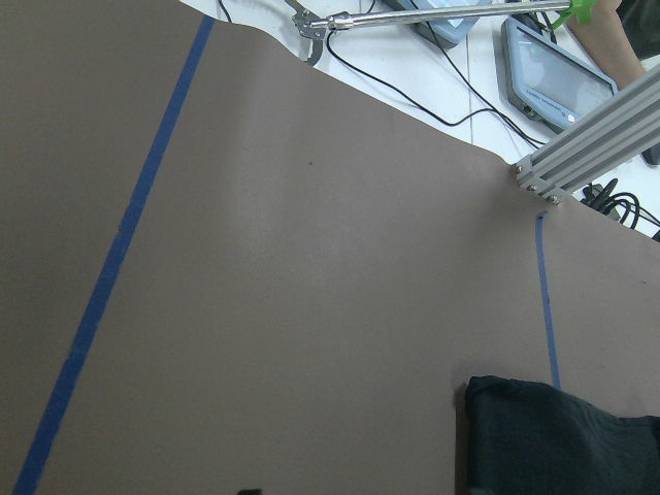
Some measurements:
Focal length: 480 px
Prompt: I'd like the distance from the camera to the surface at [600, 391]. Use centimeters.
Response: 47.8 centimeters

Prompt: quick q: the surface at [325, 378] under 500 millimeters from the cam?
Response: yes

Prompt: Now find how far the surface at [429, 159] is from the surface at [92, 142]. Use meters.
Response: 0.316 meters

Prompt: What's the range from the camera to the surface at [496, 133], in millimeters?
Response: 769 millimeters

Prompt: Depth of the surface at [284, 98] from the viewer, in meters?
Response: 0.438 meters

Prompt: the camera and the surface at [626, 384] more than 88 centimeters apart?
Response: no

